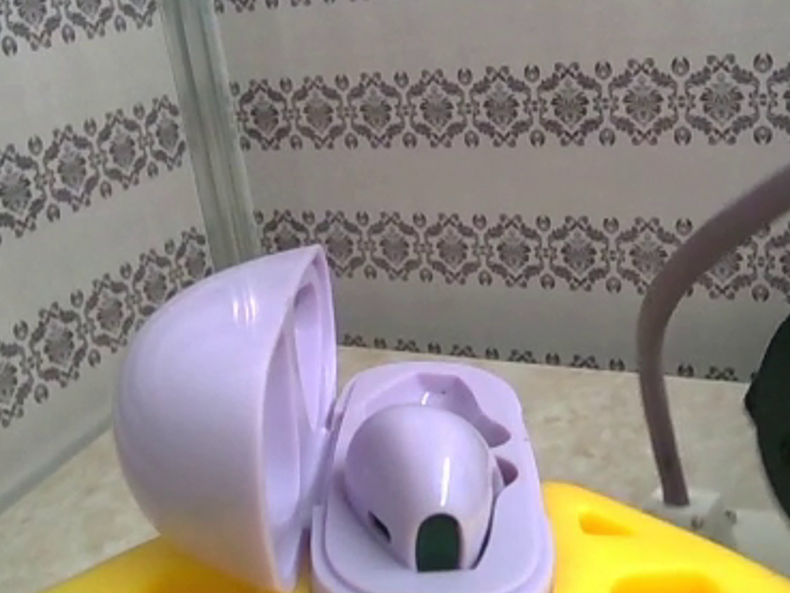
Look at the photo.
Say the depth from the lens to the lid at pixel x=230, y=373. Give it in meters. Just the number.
0.066
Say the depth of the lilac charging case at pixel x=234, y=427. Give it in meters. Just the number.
0.062
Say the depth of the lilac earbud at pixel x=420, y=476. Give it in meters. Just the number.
0.066
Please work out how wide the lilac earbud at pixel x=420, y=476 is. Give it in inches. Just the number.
0.5
